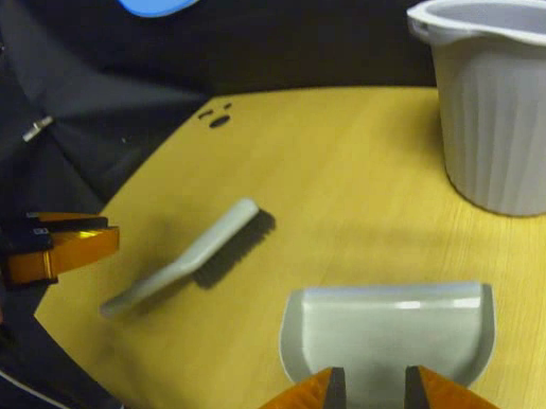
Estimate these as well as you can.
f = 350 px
Does pixel (x=441, y=165) lie beyond 30in of the camera? Return a boolean.
Answer: false
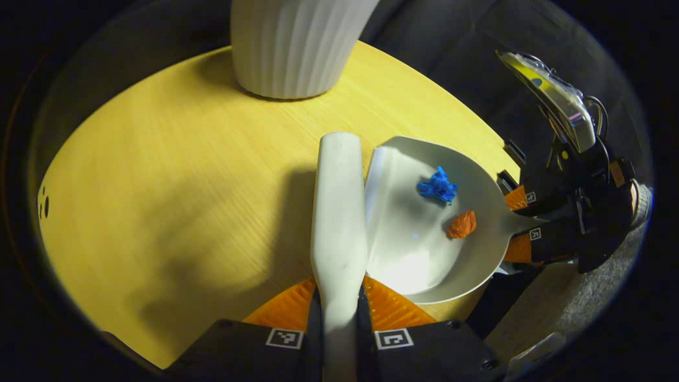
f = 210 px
Does pixel (x=189, y=193) lie beyond 9in of the camera? Return a boolean.
Answer: false
